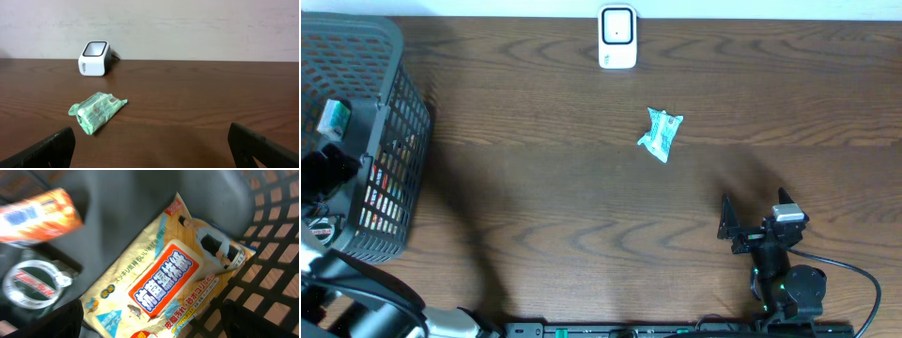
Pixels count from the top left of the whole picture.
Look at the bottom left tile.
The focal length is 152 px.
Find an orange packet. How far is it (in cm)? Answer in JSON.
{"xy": [37, 214], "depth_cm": 13.6}
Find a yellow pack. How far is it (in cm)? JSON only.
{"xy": [163, 282], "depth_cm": 18.1}
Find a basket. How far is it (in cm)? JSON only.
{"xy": [275, 263], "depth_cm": 16.6}
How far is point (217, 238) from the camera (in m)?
0.185
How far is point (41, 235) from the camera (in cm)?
15.2
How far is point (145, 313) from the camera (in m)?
0.173
